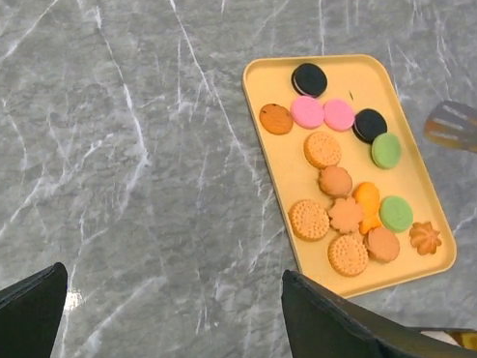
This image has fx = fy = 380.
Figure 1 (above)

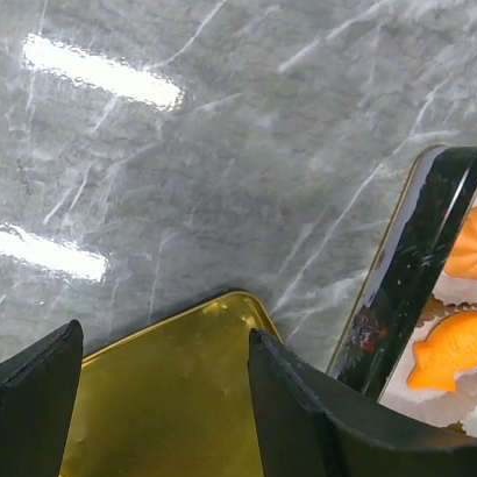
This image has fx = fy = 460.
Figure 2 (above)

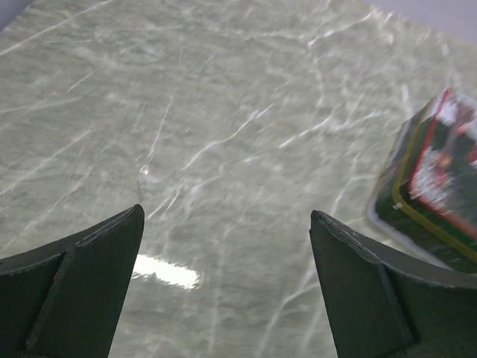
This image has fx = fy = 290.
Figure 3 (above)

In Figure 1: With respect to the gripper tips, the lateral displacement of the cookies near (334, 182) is 6.9 inches to the right.
